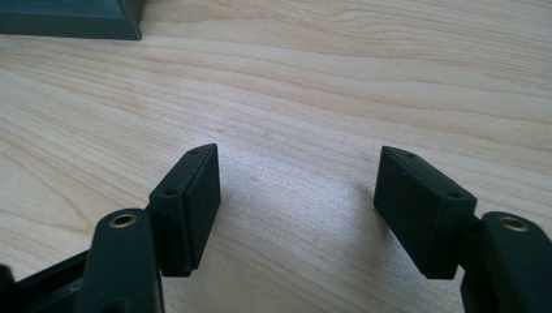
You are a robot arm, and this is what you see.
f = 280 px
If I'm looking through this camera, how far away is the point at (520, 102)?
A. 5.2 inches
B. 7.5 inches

A. 5.2 inches

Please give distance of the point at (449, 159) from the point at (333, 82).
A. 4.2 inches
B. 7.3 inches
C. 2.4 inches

C. 2.4 inches

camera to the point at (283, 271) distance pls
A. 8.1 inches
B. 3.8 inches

B. 3.8 inches

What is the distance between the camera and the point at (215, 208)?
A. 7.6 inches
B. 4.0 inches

B. 4.0 inches

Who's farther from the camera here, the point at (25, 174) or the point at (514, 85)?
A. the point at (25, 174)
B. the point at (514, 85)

B. the point at (514, 85)

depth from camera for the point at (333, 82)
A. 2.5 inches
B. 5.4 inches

B. 5.4 inches

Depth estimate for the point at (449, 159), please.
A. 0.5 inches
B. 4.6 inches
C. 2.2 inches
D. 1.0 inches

B. 4.6 inches

